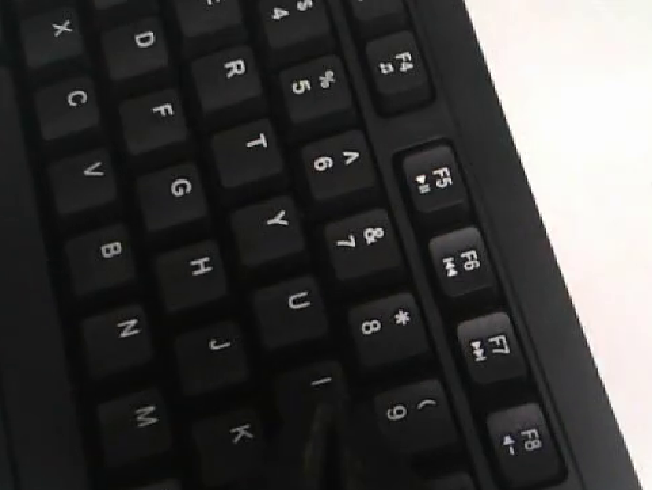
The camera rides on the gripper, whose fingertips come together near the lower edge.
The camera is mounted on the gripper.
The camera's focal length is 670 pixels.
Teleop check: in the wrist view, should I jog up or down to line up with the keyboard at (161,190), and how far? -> up: 0.043 metres
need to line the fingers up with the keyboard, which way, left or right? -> left
